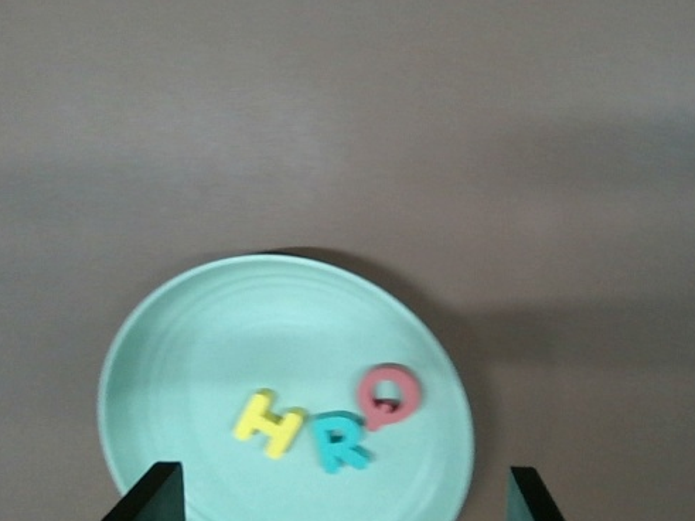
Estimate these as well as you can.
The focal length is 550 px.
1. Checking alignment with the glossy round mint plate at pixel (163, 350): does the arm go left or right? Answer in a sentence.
Relative to the gripper, the glossy round mint plate at pixel (163, 350) is on the left.
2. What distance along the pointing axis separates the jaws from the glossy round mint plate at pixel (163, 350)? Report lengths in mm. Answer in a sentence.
To be level with the glossy round mint plate at pixel (163, 350), the gripper must still advance 137 mm.
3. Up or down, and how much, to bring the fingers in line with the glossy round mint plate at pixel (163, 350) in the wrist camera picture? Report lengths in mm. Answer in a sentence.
Relative to where the jaws point in the wrist view, the glossy round mint plate at pixel (163, 350) is 15 mm up.
